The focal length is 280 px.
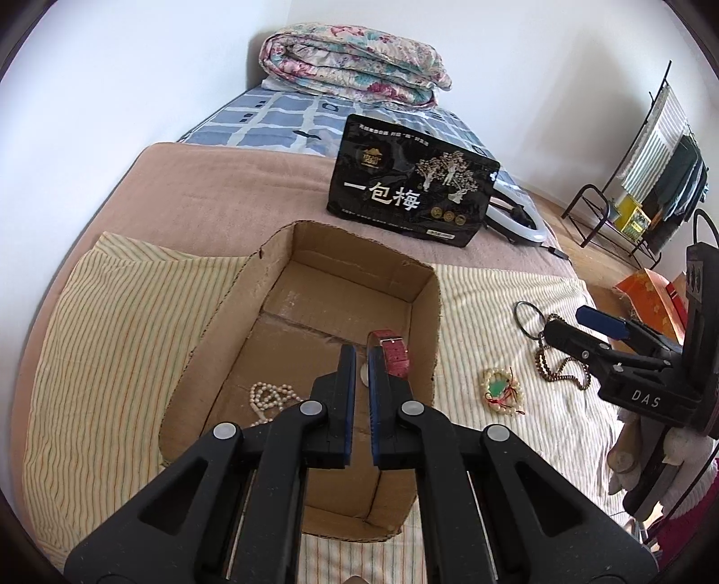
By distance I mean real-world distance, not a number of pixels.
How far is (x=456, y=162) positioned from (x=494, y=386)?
30.0 cm

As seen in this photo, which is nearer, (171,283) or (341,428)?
(341,428)

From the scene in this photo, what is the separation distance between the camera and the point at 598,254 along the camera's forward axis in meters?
1.491

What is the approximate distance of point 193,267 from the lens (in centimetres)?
27.7

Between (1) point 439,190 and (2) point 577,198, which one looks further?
(2) point 577,198

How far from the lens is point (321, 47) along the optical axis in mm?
723

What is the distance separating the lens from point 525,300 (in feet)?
1.281

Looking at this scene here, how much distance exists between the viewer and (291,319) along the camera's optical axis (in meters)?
0.269

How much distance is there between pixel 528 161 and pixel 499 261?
167.6cm

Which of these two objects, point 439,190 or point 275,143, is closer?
point 439,190

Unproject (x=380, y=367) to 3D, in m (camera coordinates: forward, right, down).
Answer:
(0.101, 0.008, 0.032)

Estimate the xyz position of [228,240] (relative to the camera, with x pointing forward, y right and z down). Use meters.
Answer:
(0.320, -0.167, -0.054)

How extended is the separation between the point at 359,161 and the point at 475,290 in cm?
24.0

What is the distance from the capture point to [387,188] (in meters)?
0.375

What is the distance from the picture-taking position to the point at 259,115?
65.2 centimetres

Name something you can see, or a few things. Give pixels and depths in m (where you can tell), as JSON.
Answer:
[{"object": "brown bead necklace", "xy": [561, 370]}, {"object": "green pendant", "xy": [494, 389], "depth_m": 0.278}, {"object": "red watch", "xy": [393, 355], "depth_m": 0.213}, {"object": "orange box", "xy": [647, 296]}, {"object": "rack", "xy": [604, 205]}, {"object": "pearl necklace", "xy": [269, 397]}]

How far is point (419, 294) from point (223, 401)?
23.0 centimetres

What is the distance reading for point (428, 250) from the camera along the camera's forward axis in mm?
407
